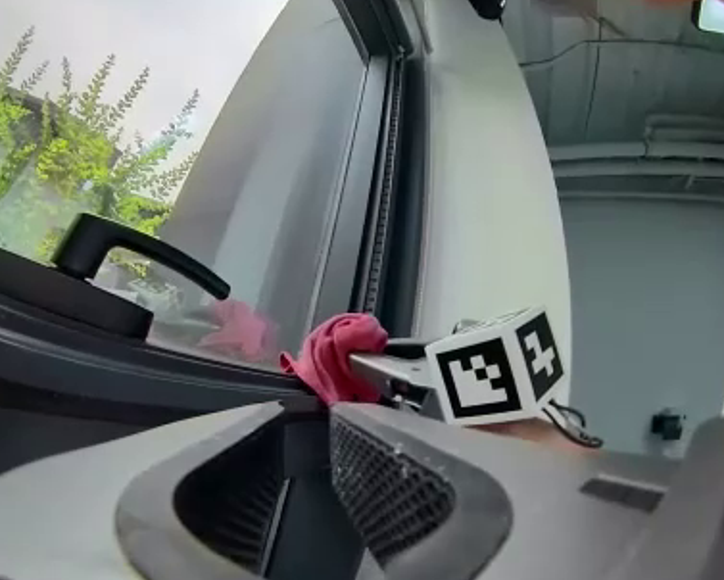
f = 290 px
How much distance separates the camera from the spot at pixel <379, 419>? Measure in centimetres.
about 9.5 centimetres

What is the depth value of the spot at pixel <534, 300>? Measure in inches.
about 15.6 inches

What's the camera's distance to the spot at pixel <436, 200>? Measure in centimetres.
about 50.3 centimetres

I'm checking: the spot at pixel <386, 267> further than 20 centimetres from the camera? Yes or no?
yes

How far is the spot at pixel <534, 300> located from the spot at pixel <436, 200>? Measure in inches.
about 9.1 inches

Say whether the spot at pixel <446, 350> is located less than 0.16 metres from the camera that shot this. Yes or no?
no

